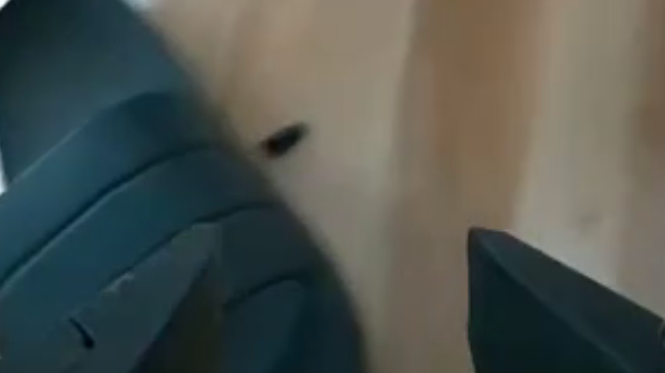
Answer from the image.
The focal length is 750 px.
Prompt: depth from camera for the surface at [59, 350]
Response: Somewhere near 0.068 meters.

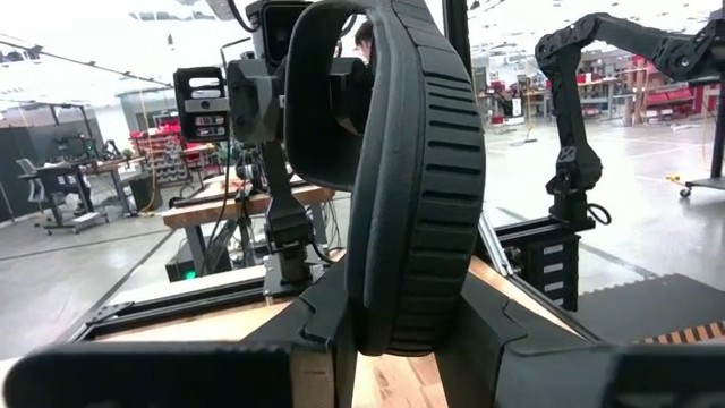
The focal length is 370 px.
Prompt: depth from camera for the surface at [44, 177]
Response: Somewhere near 4.666 meters.

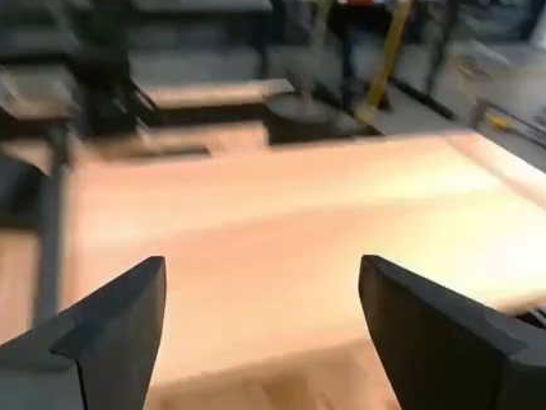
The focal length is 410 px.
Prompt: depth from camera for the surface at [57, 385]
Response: Somewhere near 0.049 meters.

